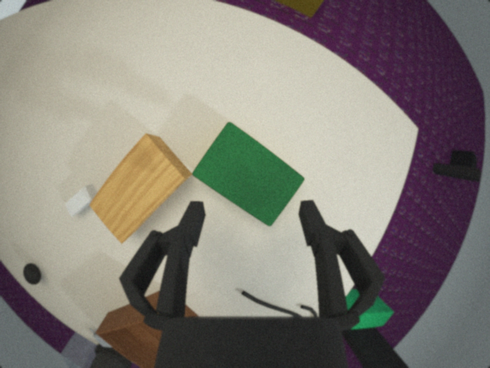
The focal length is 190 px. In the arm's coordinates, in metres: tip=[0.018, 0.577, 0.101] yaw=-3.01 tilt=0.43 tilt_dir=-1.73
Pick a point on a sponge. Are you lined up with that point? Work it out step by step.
Sponge: at (248, 174)
Going straight down, the gripper lands at: (245, 195)
Offset right in the image ≈ 0.002 m
Offset up in the image ≈ 0.019 m
Image right, in the arm's axes = (cos(yaw), sin(yaw)) = (cos(-3.01), sin(-3.01)) = (-0.991, -0.131)
Image up, in the arm's axes = (-sin(yaw), cos(yaw)) = (0.131, -0.991)
Move = offset right × image right + offset up × image up = 0.002 × (-0.991, -0.131) + 0.019 × (0.131, -0.991) = (0.001, -0.019) m
Goal = tip + move = (0.018, 0.577) + (0.001, -0.019) = (0.019, 0.558) m
Length of the move = √(0.001² + (-0.019)²) = 0.019 m
Lined up (within 0.02 m)? 0.019 < 0.02, so yes
